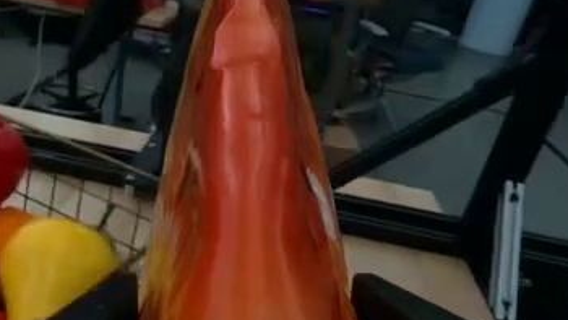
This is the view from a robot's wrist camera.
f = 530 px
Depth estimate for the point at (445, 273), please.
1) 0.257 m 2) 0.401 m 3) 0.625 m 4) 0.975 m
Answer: 3
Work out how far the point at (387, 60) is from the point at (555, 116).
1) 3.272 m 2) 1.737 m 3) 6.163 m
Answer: 1
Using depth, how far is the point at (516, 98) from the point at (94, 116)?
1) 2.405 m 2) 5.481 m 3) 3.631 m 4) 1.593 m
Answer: 1
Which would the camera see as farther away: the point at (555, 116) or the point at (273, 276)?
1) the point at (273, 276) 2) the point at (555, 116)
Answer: 2
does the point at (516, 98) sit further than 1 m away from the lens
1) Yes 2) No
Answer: 2
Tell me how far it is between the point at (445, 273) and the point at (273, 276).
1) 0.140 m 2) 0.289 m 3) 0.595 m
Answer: 3
